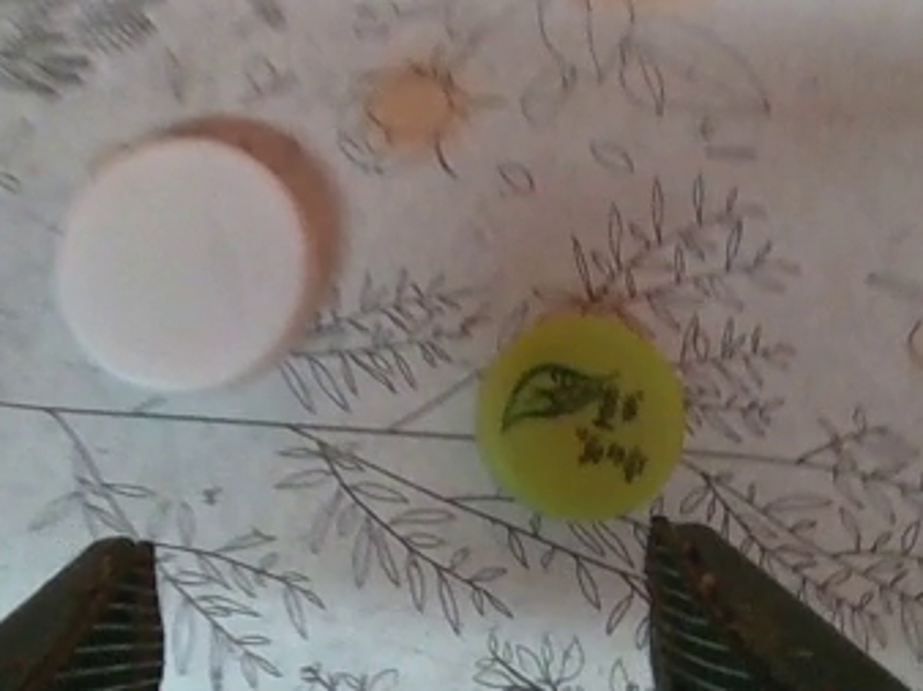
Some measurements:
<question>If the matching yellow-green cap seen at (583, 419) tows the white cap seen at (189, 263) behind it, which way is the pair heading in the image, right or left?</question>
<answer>Right.</answer>
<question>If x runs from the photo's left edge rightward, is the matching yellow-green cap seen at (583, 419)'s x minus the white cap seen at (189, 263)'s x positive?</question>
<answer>Yes.</answer>
